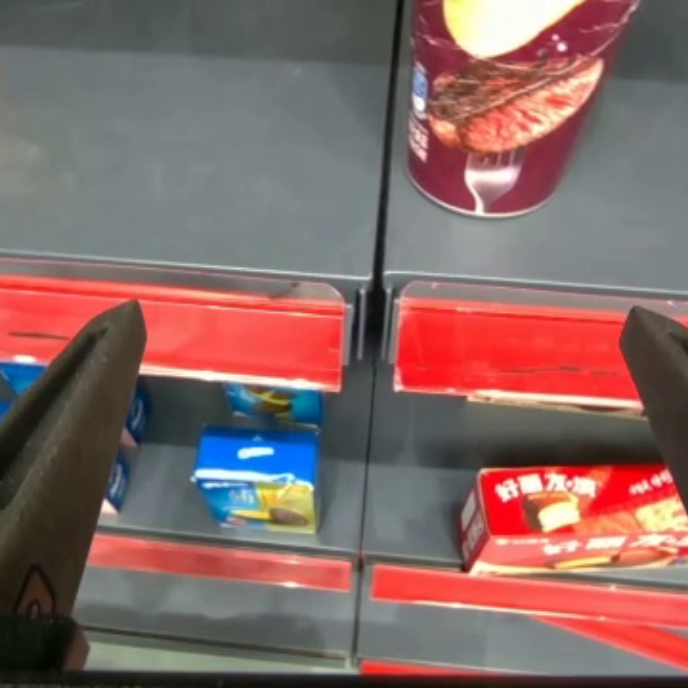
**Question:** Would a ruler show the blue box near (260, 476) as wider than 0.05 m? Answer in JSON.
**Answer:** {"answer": true}

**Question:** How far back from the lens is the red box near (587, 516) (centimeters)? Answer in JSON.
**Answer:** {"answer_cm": 47.1}

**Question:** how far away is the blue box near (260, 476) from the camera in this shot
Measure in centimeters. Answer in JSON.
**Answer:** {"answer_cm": 48.0}

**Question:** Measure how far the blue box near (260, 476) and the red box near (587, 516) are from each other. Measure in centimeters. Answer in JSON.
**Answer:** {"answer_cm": 25.1}

